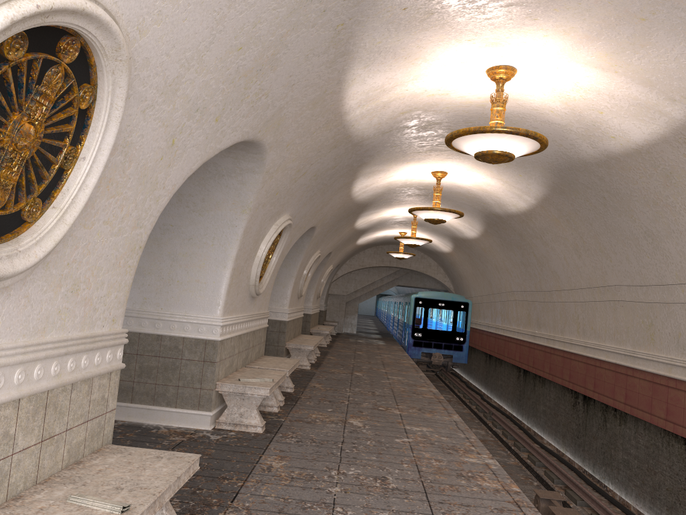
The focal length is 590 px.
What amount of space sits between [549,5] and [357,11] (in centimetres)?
161

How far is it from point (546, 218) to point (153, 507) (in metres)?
9.00

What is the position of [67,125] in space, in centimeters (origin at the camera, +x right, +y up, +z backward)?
(-119, 57, -257)

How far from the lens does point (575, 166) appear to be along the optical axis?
26.1 ft

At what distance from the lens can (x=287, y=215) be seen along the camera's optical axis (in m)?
8.17

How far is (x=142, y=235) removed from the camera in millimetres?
3850

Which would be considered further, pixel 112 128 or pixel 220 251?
pixel 220 251

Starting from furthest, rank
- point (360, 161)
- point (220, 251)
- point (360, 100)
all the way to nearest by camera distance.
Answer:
1. point (360, 161)
2. point (220, 251)
3. point (360, 100)

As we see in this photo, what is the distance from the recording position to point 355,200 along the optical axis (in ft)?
39.0

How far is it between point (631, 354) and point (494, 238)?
5942 mm

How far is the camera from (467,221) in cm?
1478

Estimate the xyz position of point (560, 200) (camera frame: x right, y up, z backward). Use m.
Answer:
(3.42, 0.90, -9.35)

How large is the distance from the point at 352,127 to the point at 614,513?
5.83 meters

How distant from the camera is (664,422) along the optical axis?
770 cm

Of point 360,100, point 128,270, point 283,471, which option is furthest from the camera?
point 360,100

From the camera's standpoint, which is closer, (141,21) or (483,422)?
(141,21)

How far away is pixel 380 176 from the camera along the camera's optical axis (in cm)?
1045

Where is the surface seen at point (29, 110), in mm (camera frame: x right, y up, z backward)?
(-1194, 558, -2265)

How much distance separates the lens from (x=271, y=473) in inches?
203

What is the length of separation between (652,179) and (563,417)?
6.38 m

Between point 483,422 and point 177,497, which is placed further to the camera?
point 483,422

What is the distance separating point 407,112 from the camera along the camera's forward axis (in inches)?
280

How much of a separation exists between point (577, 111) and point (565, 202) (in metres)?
2.94
